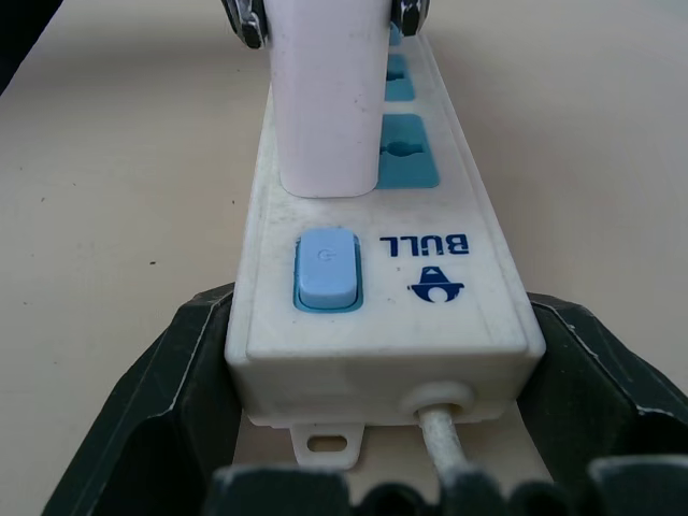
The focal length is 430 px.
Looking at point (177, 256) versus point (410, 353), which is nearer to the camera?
point (410, 353)

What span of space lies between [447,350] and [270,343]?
30 millimetres

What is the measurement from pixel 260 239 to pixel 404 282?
31mm

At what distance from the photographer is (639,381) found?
0.061 m

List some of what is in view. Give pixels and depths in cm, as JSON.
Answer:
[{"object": "blue switch", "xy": [326, 270], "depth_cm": 7.9}]

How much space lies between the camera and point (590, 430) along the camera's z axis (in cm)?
6.4

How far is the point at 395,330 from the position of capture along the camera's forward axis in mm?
73

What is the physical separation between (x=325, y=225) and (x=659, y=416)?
65 mm

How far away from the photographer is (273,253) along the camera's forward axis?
86 mm

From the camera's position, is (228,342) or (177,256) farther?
(177,256)

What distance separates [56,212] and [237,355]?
0.111 m

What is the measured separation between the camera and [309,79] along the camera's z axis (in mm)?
79

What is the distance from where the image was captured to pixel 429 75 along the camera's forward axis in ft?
0.456

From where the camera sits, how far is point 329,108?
8.3cm

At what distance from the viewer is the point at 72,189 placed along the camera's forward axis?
150 millimetres

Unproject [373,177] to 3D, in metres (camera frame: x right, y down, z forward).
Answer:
(0.008, -0.018, 0.097)

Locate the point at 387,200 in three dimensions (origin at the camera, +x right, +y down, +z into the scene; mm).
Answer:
(11, -13, 97)
